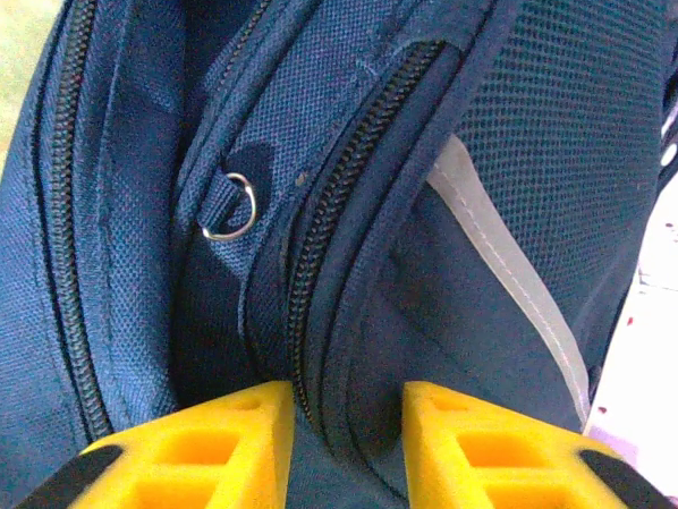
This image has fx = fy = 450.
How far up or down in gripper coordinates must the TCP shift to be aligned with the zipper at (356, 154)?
4.5 cm up

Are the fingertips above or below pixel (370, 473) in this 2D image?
above

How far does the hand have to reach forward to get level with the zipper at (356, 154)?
about 1.1 cm

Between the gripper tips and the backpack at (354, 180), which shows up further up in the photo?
the backpack at (354, 180)

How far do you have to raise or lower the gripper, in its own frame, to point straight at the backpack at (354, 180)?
4.1 cm up

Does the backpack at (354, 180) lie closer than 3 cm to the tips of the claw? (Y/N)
N

